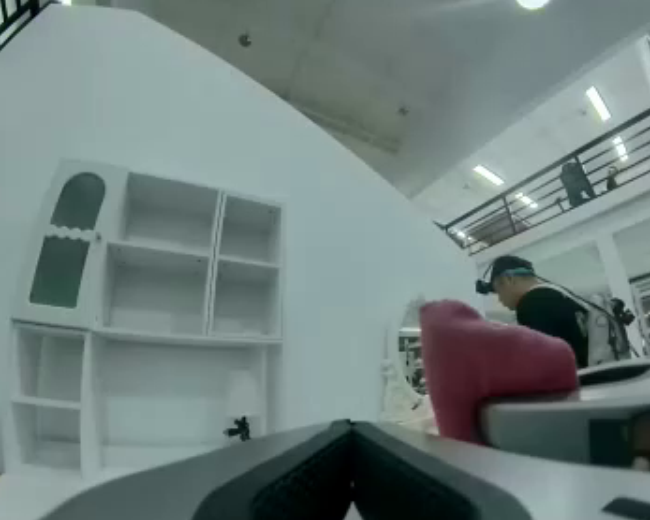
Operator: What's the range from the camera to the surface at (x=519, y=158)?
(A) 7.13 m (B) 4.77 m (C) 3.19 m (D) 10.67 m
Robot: (C) 3.19 m
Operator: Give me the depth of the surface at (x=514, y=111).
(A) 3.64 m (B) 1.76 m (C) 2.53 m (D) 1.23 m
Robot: (C) 2.53 m
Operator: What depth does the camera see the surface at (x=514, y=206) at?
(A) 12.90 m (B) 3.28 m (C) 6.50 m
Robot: (B) 3.28 m
